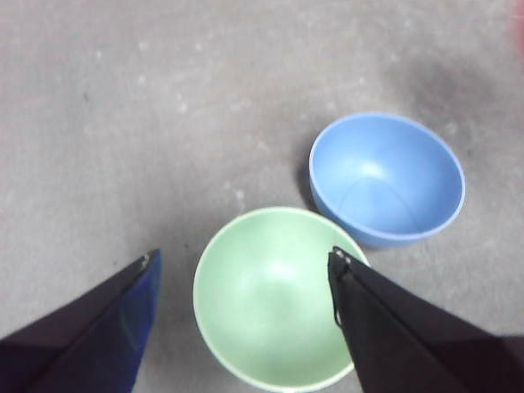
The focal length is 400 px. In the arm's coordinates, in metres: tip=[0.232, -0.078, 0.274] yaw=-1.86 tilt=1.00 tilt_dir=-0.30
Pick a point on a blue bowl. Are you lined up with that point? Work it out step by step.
Blue bowl: pixel (388, 179)
Spot straight below the gripper: (244, 383)
Offset right in the image ≈ 0.166 m
Offset up in the image ≈ 0.218 m
Image right, in the arm's axes = (cos(yaw), sin(yaw)) = (cos(-1.86), sin(-1.86)) = (-0.285, -0.958)
Image up, in the arm's axes = (-sin(yaw), cos(yaw)) = (0.958, -0.285)
Move = offset right × image right + offset up × image up = 0.166 × (-0.285, -0.958) + 0.218 × (0.958, -0.285) = (0.162, -0.221) m
Target = tip + move = (0.232, -0.078) + (0.162, -0.221) = (0.394, -0.299) m
Distance to move = √(0.162² + (-0.221)²) = 0.274 m
Lined up (within 0.02 m)? 0.274 ≥ 0.02, so no
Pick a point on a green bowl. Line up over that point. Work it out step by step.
Green bowl: pixel (261, 290)
Spot straight below the gripper: (244, 383)
Offset right in the image ≈ 0.017 m
Offset up in the image ≈ 0.093 m
Image right, in the arm's axes = (cos(yaw), sin(yaw)) = (cos(-1.86), sin(-1.86)) = (-0.285, -0.958)
Image up, in the arm's axes = (-sin(yaw), cos(yaw)) = (0.958, -0.285)
Move = offset right × image right + offset up × image up = 0.017 × (-0.285, -0.958) + 0.093 × (0.958, -0.285) = (0.084, -0.043) m
Target = tip + move = (0.232, -0.078) + (0.084, -0.043) = (0.316, -0.121) m
Distance to move = √(0.084² + (-0.043)²) = 0.094 m
Lined up already (within 0.02 m)? 0.094 ≥ 0.02, so no
